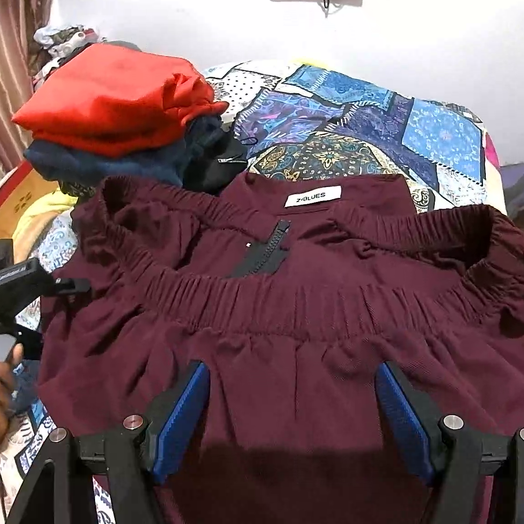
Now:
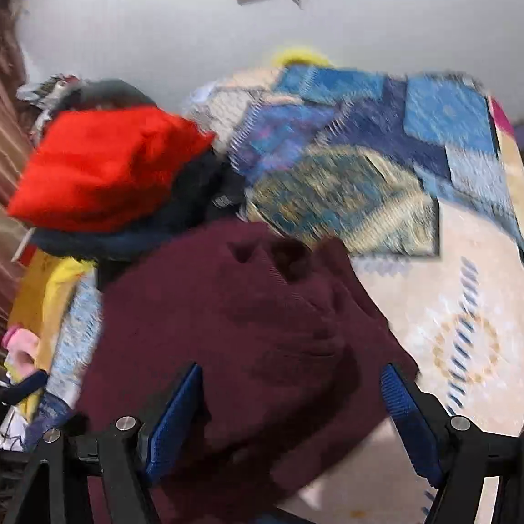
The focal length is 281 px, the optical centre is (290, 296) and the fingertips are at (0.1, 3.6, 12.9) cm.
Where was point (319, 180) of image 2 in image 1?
[326, 155]
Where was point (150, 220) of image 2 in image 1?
[156, 155]
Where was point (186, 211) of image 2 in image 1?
[187, 162]
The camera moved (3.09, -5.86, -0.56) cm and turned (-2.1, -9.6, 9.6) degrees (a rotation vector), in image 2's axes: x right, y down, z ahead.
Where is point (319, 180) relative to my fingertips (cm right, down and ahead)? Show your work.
Same point in image 1: (326, 155)
Lens distortion: too large to triangulate
Depth ≈ 29.3 cm
Right of the camera ≈ 3.2 cm
Down from the camera ≈ -12.8 cm
From the fingertips = (right, down, depth) - fingertips = (3.2, -12.8, 29.3) - (0.1, 3.6, 12.9) = (3.1, -16.4, 16.4) cm
Between the fingers? no
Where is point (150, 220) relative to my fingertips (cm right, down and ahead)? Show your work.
Same point in image 1: (156, 155)
Lens distortion: too large to triangulate
Depth ≈ 27.8 cm
Right of the camera ≈ -15.6 cm
Down from the camera ≈ -8.5 cm
From the fingertips = (right, down, depth) - fingertips = (-15.6, -8.5, 27.8) - (0.1, 3.6, 12.9) = (-15.7, -12.1, 14.9) cm
Between the fingers? no
